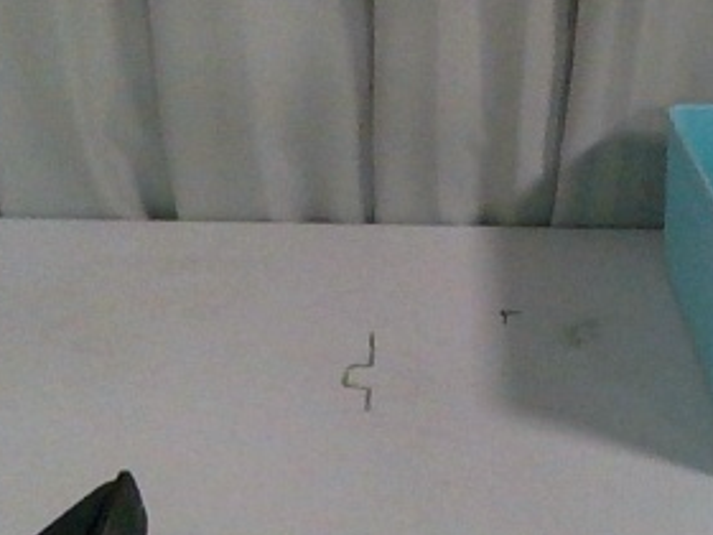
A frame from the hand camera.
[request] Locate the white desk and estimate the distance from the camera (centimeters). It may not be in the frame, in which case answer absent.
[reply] (146, 391), 54.9 cm
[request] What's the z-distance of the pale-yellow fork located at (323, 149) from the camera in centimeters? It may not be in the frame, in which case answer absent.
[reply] absent
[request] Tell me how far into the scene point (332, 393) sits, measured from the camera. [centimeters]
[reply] 54.0 cm
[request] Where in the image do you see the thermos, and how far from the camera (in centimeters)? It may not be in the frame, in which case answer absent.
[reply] absent
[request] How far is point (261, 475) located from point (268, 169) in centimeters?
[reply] 24.5 cm
